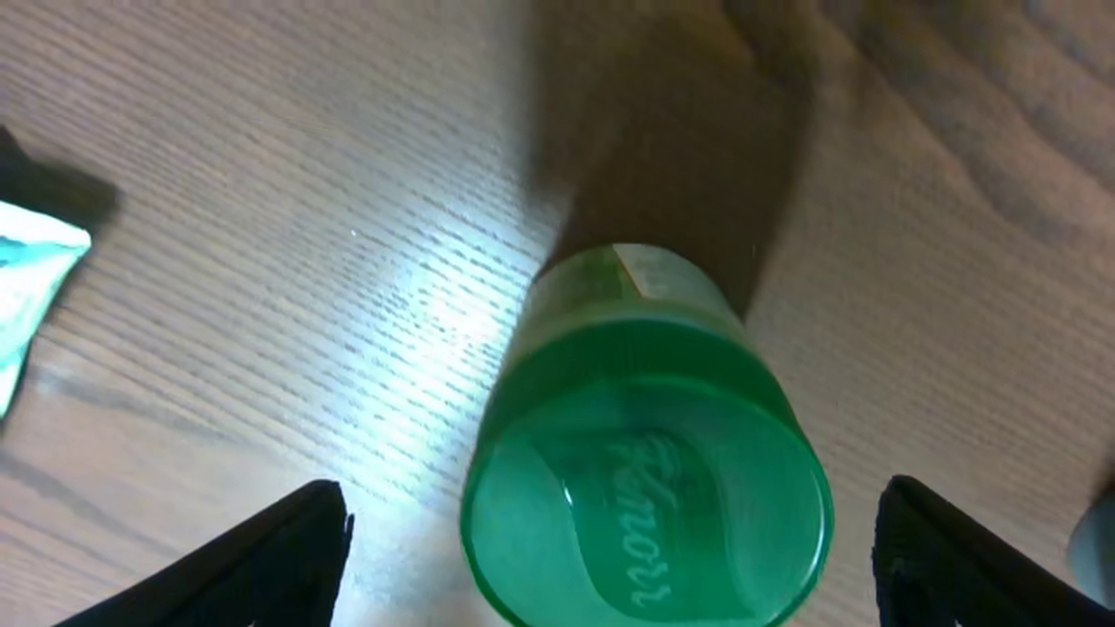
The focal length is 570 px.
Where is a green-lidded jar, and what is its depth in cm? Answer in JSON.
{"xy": [648, 505], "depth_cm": 9.8}
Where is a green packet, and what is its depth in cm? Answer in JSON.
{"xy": [44, 244], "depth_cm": 15.8}
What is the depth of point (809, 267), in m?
0.167
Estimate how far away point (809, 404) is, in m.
0.183
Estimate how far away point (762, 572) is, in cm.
10.2
